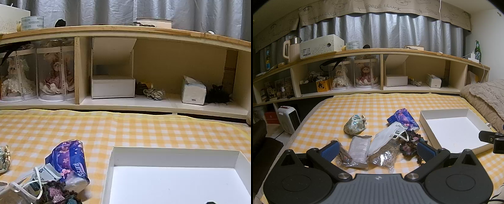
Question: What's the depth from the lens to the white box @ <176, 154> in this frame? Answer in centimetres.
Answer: 50.7 cm

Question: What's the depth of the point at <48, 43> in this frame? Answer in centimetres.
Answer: 82.5 cm

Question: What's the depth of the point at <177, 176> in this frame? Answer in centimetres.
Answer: 47.7 cm

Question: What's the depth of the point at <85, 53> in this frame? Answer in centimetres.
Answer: 84.2 cm

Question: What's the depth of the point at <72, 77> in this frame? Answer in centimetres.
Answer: 88.1 cm

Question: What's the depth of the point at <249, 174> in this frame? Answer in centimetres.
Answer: 43.1 cm

